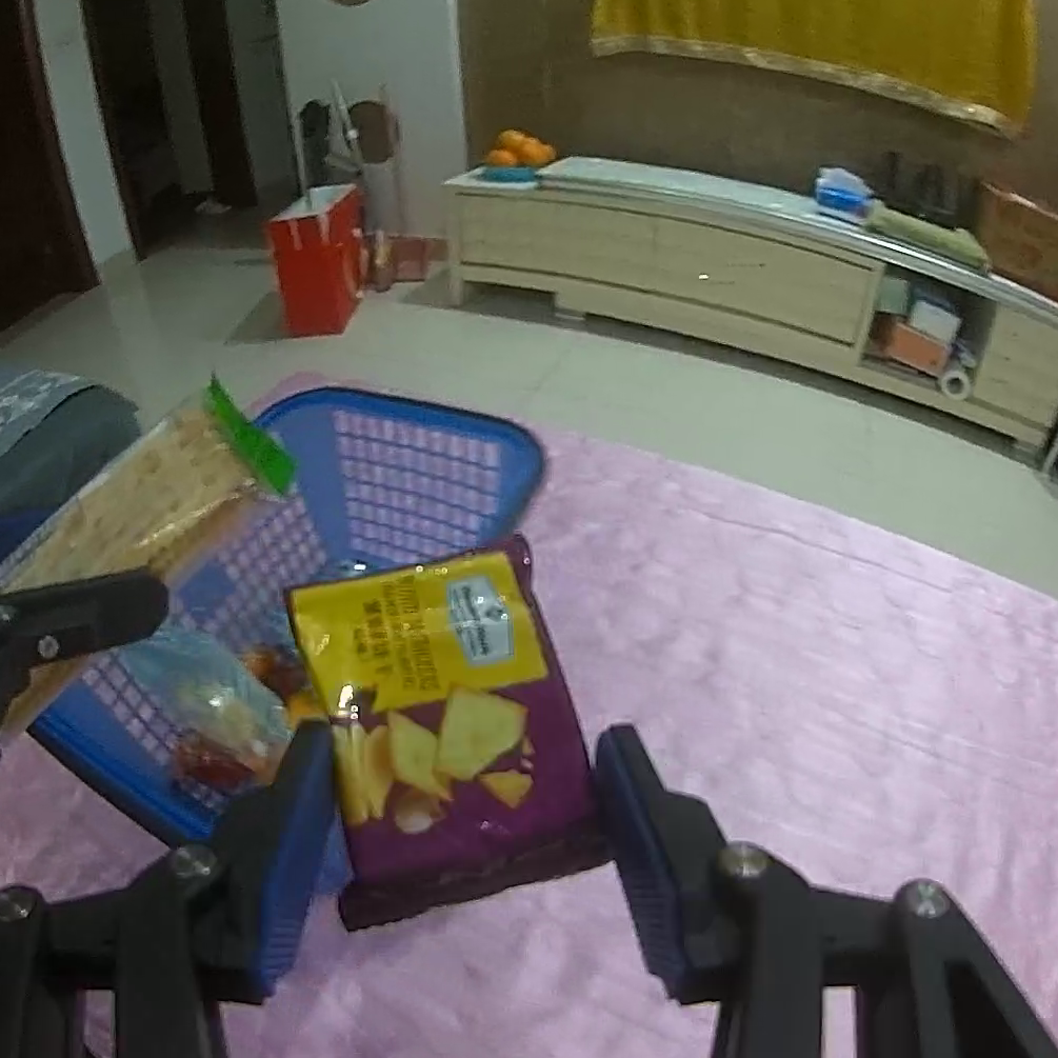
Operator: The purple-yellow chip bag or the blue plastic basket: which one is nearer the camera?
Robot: The purple-yellow chip bag.
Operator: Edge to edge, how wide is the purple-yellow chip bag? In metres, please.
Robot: Approximately 0.041 meters.
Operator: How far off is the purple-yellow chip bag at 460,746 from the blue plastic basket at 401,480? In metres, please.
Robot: Approximately 0.287 meters.
